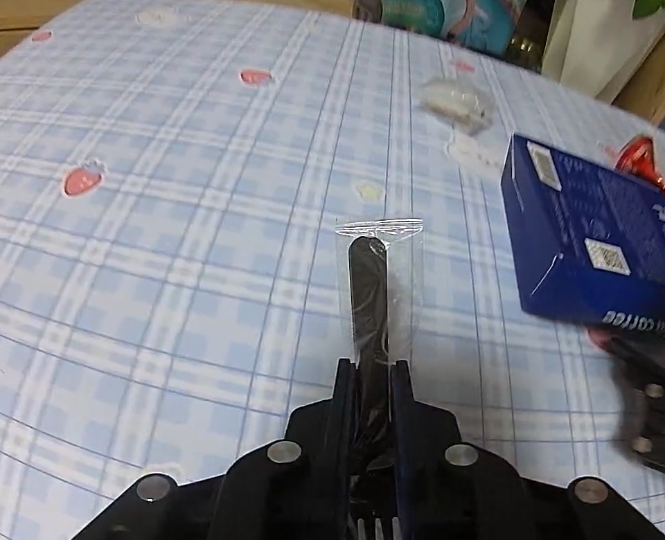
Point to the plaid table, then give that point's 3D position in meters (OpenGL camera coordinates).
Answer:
[96,252], at (-0.120, 0.008, -0.193)

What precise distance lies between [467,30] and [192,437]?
0.496 meters

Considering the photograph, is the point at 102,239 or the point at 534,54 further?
the point at 534,54

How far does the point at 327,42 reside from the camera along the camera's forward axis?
373 millimetres

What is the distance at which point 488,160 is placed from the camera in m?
0.297

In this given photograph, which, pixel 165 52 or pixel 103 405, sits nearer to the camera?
pixel 103 405

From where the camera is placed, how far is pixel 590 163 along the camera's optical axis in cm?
25.2

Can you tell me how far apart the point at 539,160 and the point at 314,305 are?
0.163 metres

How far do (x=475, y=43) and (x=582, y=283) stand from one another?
15.00 inches

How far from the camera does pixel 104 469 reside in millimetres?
136

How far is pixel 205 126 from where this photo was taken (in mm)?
263

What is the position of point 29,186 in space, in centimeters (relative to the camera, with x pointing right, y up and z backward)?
(-18.6, 4.9, -20.8)

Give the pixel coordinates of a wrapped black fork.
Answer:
(370, 286)

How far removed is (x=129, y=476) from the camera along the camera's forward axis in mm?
136

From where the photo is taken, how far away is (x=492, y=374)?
190mm

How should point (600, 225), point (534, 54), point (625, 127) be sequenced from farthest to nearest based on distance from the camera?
point (534, 54) > point (625, 127) > point (600, 225)

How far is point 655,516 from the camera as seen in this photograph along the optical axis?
14.7cm

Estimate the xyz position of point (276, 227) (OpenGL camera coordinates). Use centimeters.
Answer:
(-2.9, 2.2, -22.2)

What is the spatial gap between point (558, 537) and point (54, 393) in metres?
0.182
